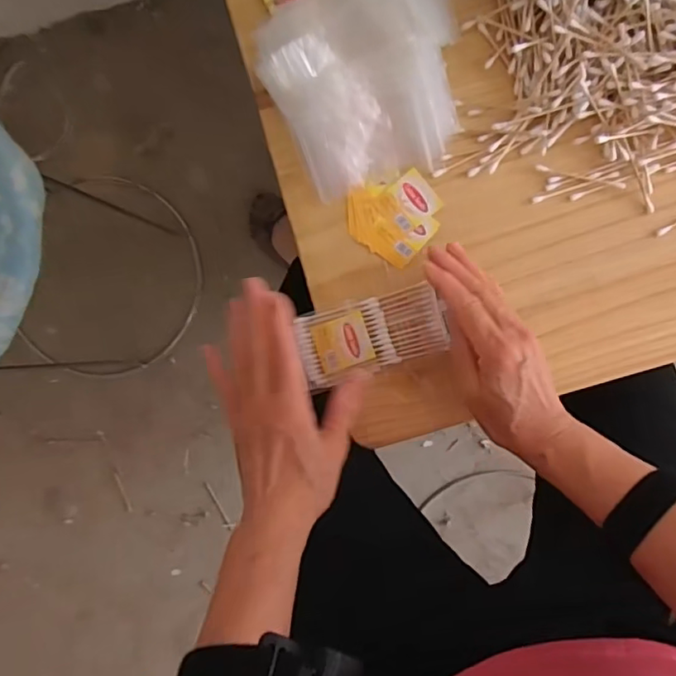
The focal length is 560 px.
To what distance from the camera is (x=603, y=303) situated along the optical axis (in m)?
0.431

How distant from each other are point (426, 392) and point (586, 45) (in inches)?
11.28

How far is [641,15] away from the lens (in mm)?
396

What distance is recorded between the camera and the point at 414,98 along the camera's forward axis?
1.348 ft

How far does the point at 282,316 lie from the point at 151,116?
0.736m

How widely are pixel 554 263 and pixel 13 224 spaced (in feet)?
1.673

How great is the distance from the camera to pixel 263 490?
1.241ft

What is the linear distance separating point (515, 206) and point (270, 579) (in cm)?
32.3

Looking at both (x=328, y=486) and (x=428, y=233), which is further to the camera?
(x=428, y=233)

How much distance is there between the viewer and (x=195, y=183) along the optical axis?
96.9cm

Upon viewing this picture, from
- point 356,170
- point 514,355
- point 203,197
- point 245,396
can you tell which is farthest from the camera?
point 203,197

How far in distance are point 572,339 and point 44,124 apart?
0.930 metres

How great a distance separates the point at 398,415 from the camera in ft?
1.467

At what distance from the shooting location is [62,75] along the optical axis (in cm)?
97.3

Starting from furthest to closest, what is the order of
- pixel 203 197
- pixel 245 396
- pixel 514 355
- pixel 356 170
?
pixel 203 197 → pixel 356 170 → pixel 245 396 → pixel 514 355

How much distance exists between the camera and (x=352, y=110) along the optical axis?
1.375 feet

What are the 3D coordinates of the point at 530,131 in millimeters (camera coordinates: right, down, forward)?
(150, -160, 426)

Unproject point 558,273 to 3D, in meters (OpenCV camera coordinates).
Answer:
(0.175, -0.051, 0.434)

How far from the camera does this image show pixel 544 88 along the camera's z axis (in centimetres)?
42.3

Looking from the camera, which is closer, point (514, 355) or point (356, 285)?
point (514, 355)

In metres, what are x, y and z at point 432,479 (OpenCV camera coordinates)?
(0.158, 0.235, 0.925)

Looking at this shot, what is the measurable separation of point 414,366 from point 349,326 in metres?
0.061

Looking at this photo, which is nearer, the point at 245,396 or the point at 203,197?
the point at 245,396
